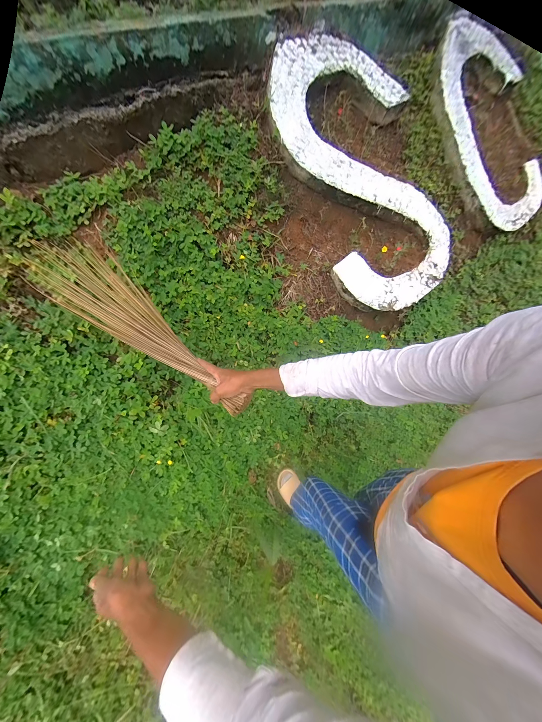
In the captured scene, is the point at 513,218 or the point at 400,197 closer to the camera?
the point at 400,197

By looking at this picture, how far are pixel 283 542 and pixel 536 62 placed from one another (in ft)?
9.783

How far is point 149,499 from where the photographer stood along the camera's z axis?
94.2cm

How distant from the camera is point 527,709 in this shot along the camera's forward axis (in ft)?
0.402

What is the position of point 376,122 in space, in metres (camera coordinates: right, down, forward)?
(0.493, -1.120, 1.103)

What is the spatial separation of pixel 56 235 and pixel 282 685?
1.250 metres

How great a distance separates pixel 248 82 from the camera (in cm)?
99.2

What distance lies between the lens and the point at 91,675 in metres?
0.868

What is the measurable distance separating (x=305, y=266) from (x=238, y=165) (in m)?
0.482

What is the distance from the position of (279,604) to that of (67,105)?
2003 millimetres

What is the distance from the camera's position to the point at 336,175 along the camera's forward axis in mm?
1023

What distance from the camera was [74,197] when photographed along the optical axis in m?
0.848

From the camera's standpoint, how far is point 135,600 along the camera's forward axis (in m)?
0.354

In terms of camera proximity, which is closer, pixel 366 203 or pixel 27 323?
pixel 27 323

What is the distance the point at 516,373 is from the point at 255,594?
1264 millimetres

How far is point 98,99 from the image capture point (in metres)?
0.822

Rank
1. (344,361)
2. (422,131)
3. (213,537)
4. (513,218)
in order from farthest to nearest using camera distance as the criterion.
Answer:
1. (513,218)
2. (422,131)
3. (213,537)
4. (344,361)

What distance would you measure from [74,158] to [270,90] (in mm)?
813

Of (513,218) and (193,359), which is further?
(513,218)

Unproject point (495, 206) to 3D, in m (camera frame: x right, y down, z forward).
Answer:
(1.325, -0.911, 1.387)

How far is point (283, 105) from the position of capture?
951mm

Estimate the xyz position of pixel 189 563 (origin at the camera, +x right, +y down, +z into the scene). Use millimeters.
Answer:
(-353, 879, 1023)

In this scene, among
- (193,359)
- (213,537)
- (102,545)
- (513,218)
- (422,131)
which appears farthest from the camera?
(513,218)
